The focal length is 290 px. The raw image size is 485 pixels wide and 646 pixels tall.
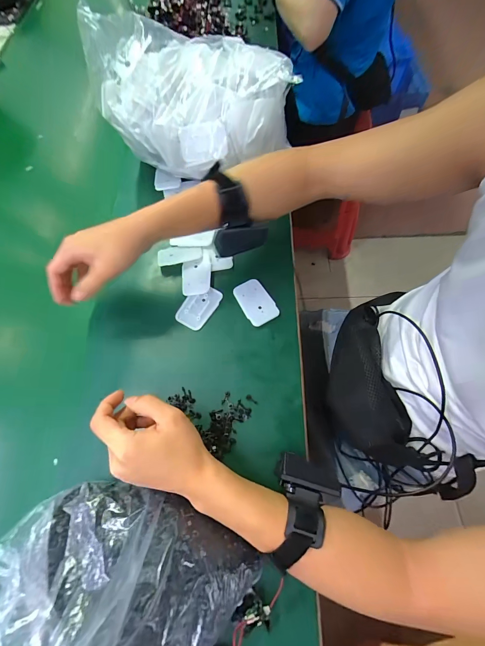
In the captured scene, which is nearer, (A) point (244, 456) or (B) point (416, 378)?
(A) point (244, 456)

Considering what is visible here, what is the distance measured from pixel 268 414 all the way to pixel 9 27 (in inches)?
45.93

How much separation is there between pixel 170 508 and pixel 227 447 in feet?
0.291

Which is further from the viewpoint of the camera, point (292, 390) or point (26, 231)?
point (26, 231)

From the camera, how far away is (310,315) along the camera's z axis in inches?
23.74

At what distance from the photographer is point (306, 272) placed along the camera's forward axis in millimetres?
1264

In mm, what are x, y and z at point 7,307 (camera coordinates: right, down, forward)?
(-942, -63, 1180)

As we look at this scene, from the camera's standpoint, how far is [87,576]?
0.855 ft

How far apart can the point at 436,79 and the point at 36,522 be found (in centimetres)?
172.2

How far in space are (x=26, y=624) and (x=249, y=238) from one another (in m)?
0.418

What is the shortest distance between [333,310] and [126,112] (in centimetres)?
48.2

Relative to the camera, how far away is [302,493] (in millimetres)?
303

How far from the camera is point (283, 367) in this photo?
1.292 ft

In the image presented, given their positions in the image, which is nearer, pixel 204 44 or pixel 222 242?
pixel 222 242

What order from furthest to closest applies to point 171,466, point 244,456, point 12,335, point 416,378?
1. point 12,335
2. point 416,378
3. point 244,456
4. point 171,466

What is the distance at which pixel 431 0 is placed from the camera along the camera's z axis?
86.9cm

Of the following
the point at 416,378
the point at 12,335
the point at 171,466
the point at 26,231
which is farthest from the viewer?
the point at 12,335

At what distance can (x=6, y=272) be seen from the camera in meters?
1.117

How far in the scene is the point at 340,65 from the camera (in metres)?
0.698

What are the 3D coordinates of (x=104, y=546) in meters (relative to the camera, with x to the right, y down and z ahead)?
(-0.129, 0.209, 0.275)

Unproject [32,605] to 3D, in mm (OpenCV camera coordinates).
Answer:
(-174, 235, 245)

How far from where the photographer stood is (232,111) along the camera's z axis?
0.381 meters

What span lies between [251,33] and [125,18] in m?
0.469
